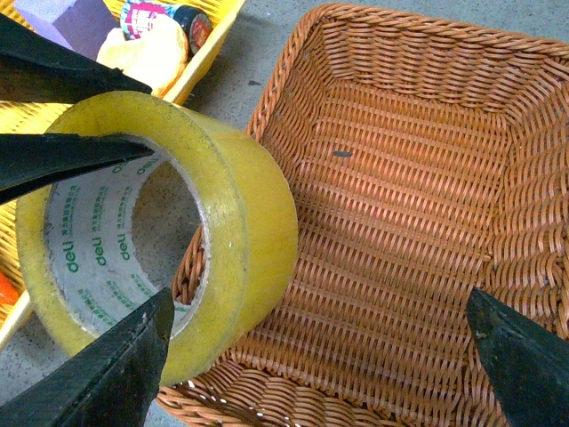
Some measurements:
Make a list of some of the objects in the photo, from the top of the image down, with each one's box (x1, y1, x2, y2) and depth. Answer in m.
- small printed can: [120, 0, 212, 54], 0.336 m
- yellow plastic basket: [0, 0, 245, 350], 0.372 m
- purple box: [14, 0, 119, 60], 0.343 m
- brown wicker basket: [159, 4, 569, 426], 0.303 m
- orange object: [0, 272, 20, 305], 0.291 m

